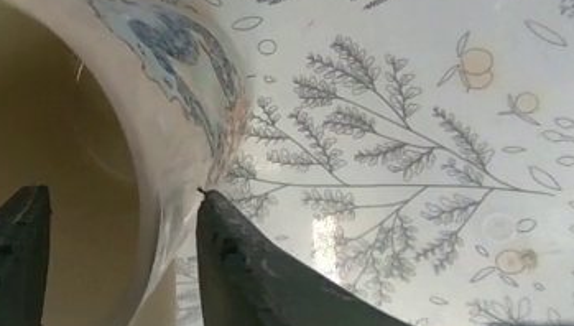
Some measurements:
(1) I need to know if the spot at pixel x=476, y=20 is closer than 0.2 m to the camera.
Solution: No.
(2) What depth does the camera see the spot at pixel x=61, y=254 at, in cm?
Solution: Looks like 17.4 cm.
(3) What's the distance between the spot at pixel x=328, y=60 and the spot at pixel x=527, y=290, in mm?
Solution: ~103 mm
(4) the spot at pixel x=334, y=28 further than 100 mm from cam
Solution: Yes.
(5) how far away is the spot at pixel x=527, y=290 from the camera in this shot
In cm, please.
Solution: 26.7 cm from the camera.
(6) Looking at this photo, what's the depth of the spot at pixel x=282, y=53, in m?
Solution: Around 0.259 m.
